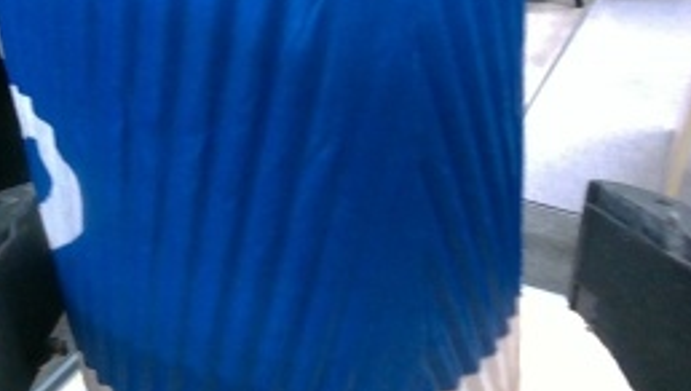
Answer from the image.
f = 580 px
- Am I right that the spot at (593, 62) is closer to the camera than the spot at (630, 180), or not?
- no
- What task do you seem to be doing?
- You seem to be grasping or handling an object held between your gripper's fingers.
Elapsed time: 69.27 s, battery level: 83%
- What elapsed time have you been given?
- 69.27 s
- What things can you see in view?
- A blue ridged object, two black gripper fingers, a white surface, a grey floor area
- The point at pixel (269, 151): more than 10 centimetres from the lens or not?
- no
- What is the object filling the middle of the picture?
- It is a blue, ridged object that looks like a paper wrapper or cup, with a white mark on its left side.
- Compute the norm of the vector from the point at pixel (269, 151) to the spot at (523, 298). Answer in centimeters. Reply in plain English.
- Straight-line distance, the point at pixel (269, 151) to the spot at (523, 298): 42.7 centimetres.
